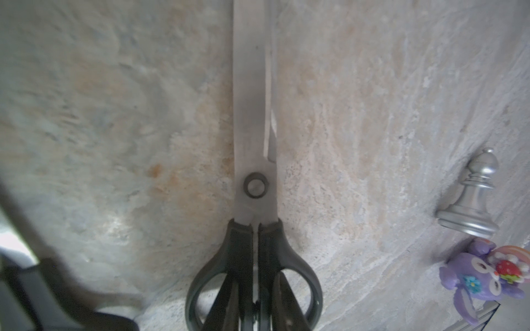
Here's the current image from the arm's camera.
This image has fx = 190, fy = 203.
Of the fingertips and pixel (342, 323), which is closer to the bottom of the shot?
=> Pixel (342, 323).
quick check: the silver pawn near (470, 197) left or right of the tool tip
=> Right.
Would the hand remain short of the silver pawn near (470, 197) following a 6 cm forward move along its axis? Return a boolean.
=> False
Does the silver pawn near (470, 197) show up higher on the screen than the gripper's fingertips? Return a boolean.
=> True.
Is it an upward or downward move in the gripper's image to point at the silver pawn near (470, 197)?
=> Up.
